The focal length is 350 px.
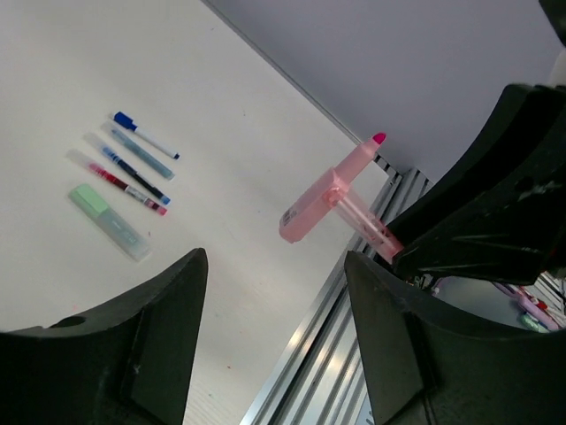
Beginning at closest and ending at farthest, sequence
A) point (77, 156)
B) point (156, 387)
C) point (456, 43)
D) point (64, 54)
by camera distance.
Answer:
1. point (156, 387)
2. point (77, 156)
3. point (64, 54)
4. point (456, 43)

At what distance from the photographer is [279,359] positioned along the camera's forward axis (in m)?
0.443

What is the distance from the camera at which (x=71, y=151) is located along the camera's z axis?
44.2 centimetres

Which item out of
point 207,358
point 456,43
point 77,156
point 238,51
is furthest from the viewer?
point 238,51

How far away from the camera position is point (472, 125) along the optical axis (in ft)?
2.327

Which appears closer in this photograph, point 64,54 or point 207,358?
point 207,358

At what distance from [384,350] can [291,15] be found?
82.1 cm

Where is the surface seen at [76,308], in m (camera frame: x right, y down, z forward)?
(-0.221, 0.099, 0.363)

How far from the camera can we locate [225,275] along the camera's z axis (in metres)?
0.463

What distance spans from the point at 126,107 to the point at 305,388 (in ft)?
1.554

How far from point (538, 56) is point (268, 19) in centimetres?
54.6

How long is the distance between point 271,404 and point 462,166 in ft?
1.148

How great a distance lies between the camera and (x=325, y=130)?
72.7 centimetres

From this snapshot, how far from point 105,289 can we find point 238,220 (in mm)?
200

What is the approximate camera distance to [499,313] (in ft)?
2.310

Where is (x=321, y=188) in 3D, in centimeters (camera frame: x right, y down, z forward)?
(2.0, -1.5, 18.8)

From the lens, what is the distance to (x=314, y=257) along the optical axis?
55.1 cm

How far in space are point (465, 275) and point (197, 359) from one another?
310 millimetres

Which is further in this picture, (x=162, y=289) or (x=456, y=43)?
(x=456, y=43)

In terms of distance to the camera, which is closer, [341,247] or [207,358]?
[207,358]

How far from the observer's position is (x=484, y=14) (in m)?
0.595

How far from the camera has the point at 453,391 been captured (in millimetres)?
60

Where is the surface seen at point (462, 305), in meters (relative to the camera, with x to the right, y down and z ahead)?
(0.344, 0.173, 0.662)
